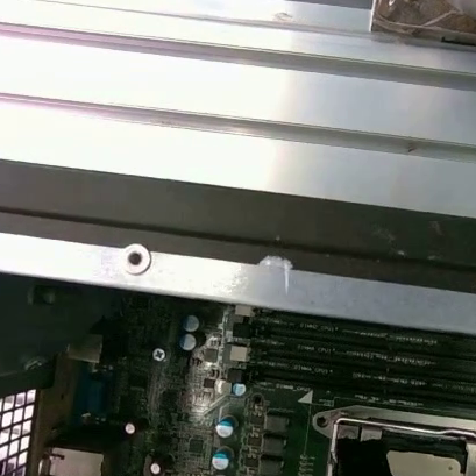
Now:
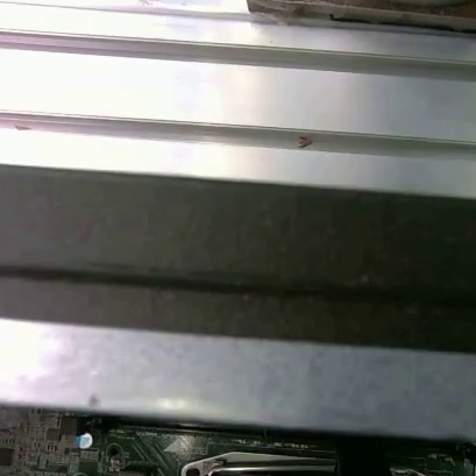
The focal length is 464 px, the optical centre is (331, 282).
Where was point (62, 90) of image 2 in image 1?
[207, 92]
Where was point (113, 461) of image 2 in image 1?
[257, 407]
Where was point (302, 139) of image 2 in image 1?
[409, 144]
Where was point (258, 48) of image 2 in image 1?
[378, 64]
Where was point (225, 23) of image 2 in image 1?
[347, 40]
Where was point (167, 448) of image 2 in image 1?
[300, 399]
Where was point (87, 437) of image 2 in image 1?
[242, 386]
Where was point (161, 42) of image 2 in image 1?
[293, 54]
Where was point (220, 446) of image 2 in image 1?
[344, 400]
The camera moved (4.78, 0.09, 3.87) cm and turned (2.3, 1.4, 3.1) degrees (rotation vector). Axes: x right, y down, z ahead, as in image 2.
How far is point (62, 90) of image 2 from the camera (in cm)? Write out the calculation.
In image 1: (207, 92)
Lens distortion: small
Without the rotation = (207, 92) rotated by (-2.3, -1.4, -3.1) degrees = (187, 119)
Shift in x = 187 − 62 = 125 px
Pixels from centre = 187 − 331 = -144 px
Depth = (focal length × move right − pixels from centre × move ahead) ÷ shift = (464 × 4.78 − (-144) × 3.87) ÷ 125 = (2217.92 − (-557.28)) ÷ 125 = 2775.2 ÷ 125 = 22.2 cm
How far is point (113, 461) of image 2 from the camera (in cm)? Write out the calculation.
In image 1: (257, 407)
Lens distortion: small
Without the rotation = (257, 407) rotated by (-2.3, -1.4, -3.1) degrees = (252, 432)
Shift in x = 252 − 113 = 139 px
Pixels from centre = 252 − 331 = -79 px
Depth = (focal length × move right − pixels from centre × move ahead) ÷ shift = (464 × 4.78 − (-79) × 3.87) ÷ 139 = (2217.92 − (-305.73)) ÷ 139 = 2523.65 ÷ 139 = 18.2 cm
